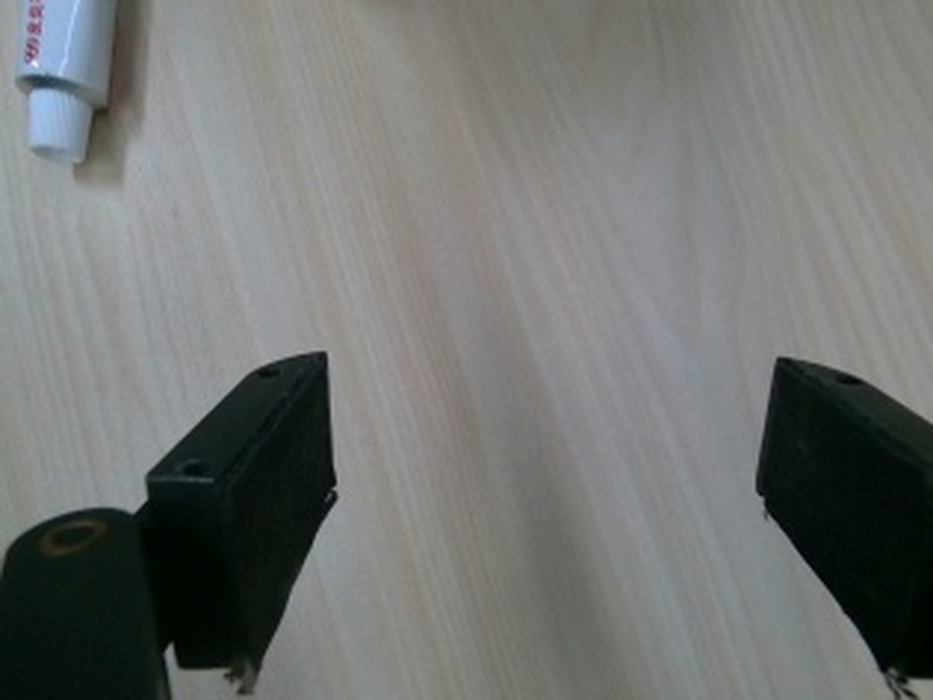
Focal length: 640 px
> Distance of the white lid from the lens?
17.7 centimeters or so.
> Longest visible extent of the white lid?
I'd say 1.9 centimeters.
> how far away is the tube from the camera in this shot
Around 17.5 centimeters.
